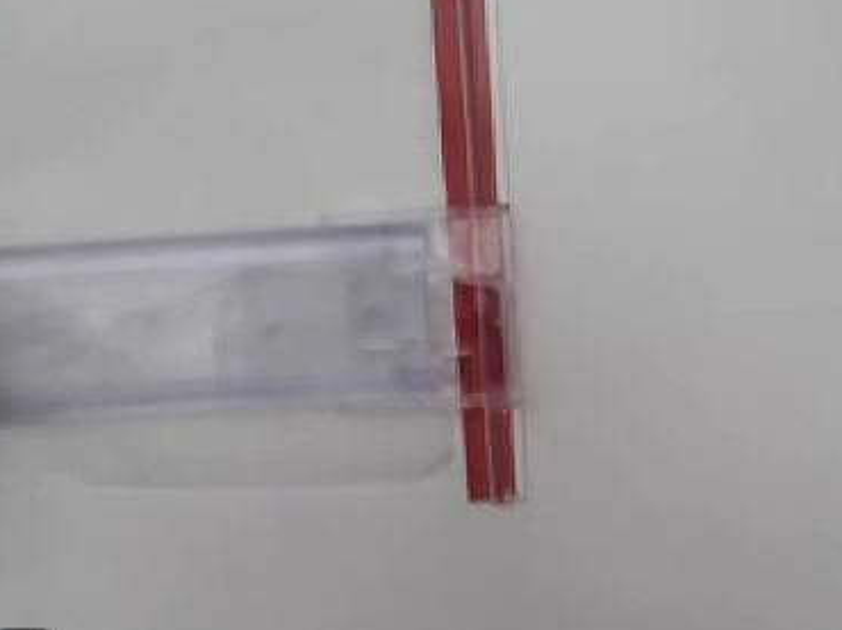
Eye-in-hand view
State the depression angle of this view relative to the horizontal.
80°
